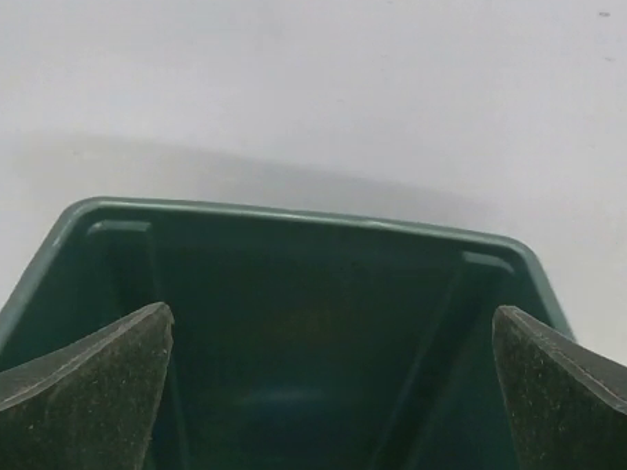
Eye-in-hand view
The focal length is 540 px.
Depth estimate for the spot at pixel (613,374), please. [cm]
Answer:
approx. 9 cm
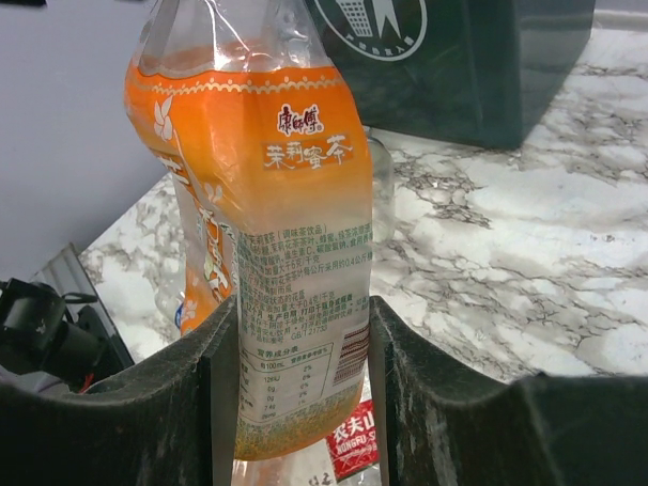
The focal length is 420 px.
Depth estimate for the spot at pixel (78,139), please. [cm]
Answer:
approx. 69 cm
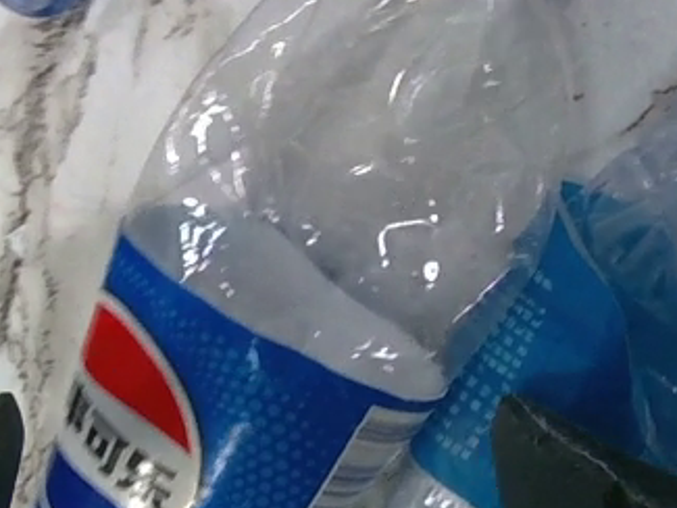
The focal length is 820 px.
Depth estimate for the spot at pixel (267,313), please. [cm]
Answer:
approx. 13 cm
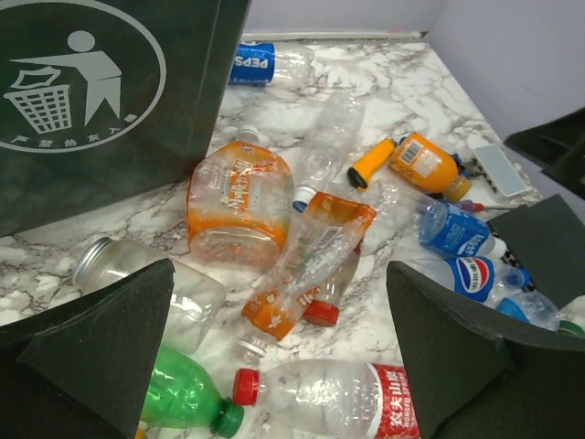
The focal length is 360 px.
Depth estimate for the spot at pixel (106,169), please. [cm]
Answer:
approx. 33 cm
